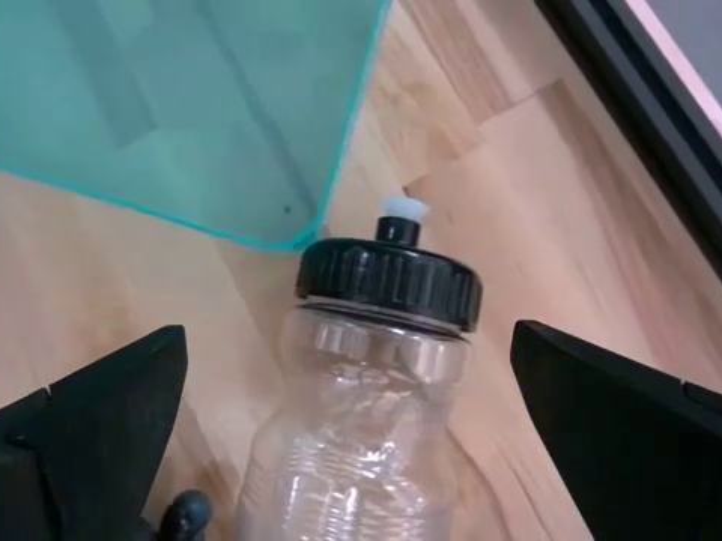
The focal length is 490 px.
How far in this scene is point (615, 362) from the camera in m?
0.09

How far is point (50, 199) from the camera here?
22.7cm

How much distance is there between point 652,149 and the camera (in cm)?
22.1

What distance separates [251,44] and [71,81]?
0.309 ft

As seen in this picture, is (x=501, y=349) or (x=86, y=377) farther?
(x=501, y=349)

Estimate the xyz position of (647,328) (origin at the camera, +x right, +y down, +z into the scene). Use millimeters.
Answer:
(121, 25, 218)

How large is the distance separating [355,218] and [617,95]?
12.7 cm

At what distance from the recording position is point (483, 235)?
223 mm

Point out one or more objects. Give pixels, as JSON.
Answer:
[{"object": "clear bottle", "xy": [391, 278]}]

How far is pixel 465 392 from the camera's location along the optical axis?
0.708 ft

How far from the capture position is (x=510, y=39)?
0.759ft

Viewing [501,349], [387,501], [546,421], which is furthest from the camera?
[501,349]

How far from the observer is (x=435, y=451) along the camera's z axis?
0.540 ft

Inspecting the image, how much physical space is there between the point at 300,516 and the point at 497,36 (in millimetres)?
218

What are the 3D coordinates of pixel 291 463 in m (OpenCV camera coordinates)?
(-0.023, 0.062, 0.155)

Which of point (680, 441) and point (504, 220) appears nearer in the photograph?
point (680, 441)

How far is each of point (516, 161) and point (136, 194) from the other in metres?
0.18

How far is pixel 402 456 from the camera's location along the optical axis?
15.4 cm
